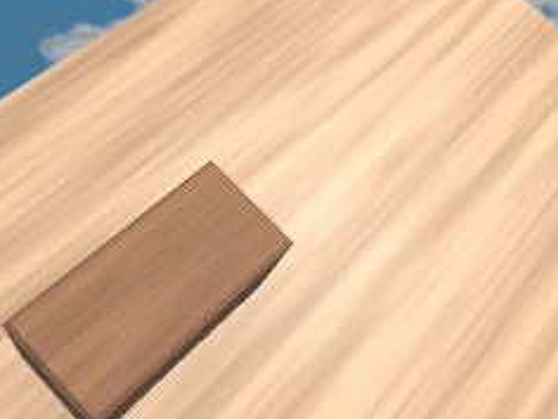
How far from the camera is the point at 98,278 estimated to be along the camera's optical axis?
0.403 ft

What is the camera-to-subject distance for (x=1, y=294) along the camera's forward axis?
0.15 meters

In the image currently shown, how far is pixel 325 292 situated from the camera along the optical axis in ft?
0.58

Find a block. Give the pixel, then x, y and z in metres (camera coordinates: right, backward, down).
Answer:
(147,297), at (-0.027, -0.124, 0.018)

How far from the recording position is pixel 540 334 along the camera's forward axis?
0.19 metres

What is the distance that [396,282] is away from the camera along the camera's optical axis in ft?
0.60
